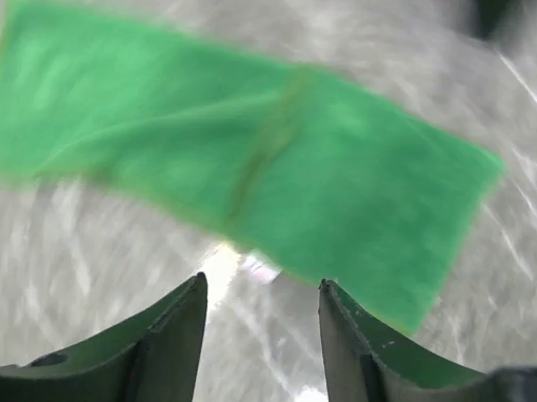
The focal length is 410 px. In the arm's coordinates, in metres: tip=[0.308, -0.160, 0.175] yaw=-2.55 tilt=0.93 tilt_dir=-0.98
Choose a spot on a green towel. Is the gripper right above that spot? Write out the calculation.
Green towel: at (238, 162)
Going straight down, the gripper lands at: (273, 271)
Offset right in the image ≈ -0.029 m
Offset up in the image ≈ 0.083 m
Image right, in the arm's axes = (cos(yaw), sin(yaw)) = (cos(-2.55), sin(-2.55)) = (-0.830, -0.558)
Image up, in the arm's axes = (-sin(yaw), cos(yaw)) = (0.558, -0.830)
Move = offset right × image right + offset up × image up = -0.029 × (-0.830, -0.558) + 0.083 × (0.558, -0.830) = (0.070, -0.053) m
New position = tip + move = (0.308, -0.160) + (0.070, -0.053) = (0.378, -0.213) m
Length of the move = √(0.070² + (-0.053)²) = 0.088 m
Lined up (within 0.02 m)? 0.088 ≥ 0.02, so no
